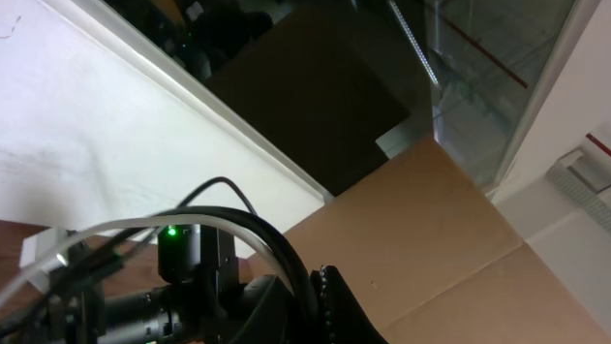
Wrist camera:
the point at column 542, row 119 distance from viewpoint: 151.5 centimetres
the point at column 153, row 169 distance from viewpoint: 57.4 centimetres
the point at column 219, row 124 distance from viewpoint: 56.3 centimetres
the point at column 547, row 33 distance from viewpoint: 113.2 centimetres
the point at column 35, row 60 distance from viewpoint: 35.6 centimetres
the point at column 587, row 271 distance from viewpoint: 277.7 centimetres
